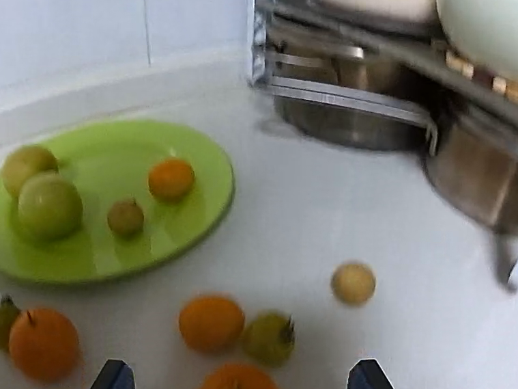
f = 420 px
Width of the yellowish fruit at (x=354, y=280) please. (in cm) Digits only. 2.8
Which has the lower depth value, the yellowish fruit at (x=354, y=280) or the lime-green plate at (x=107, y=160)? yellowish fruit
